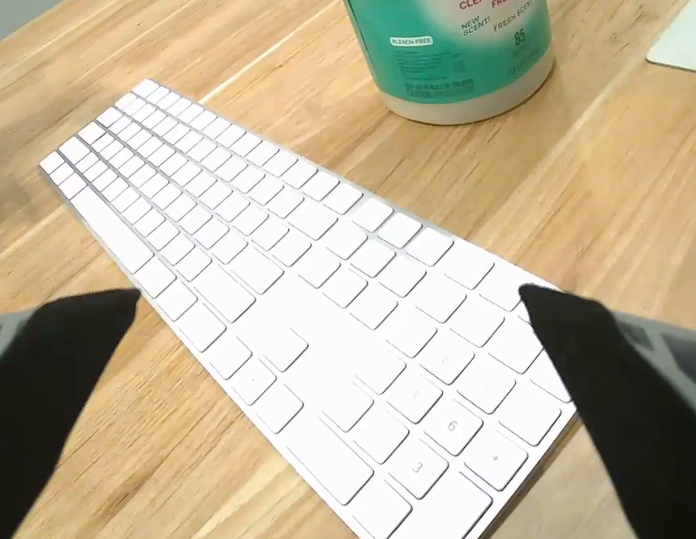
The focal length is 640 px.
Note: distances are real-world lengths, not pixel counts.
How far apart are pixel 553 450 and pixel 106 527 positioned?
172 mm

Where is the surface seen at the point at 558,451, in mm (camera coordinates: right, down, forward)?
(69, 61, 219)

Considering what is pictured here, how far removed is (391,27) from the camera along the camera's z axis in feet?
0.997

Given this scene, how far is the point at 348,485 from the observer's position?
0.766ft

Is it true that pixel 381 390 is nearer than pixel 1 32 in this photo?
Yes

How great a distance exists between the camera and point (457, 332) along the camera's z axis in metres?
0.254

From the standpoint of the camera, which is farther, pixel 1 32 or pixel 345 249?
pixel 1 32

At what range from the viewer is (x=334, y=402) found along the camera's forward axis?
256 mm

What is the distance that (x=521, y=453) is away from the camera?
0.219 metres

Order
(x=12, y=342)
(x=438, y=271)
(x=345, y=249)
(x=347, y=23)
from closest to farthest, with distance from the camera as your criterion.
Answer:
(x=12, y=342)
(x=438, y=271)
(x=345, y=249)
(x=347, y=23)

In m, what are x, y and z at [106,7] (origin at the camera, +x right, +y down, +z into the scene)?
(-0.290, -0.304, 0.699)

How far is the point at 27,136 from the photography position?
525 mm

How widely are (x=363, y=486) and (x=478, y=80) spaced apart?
20.1cm

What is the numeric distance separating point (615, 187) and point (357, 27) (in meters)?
0.156

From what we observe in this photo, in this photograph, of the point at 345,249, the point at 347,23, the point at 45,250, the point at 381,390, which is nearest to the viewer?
the point at 381,390

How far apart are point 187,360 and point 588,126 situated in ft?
0.741

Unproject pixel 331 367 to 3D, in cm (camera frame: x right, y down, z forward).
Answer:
(-0.7, 4.0, 26.5)

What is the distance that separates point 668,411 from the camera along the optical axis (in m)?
0.079

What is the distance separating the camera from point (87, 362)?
0.330 feet

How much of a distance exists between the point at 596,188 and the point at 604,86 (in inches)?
3.06

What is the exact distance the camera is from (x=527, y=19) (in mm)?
305

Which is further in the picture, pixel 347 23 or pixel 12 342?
pixel 347 23

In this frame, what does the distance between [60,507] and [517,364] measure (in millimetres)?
194
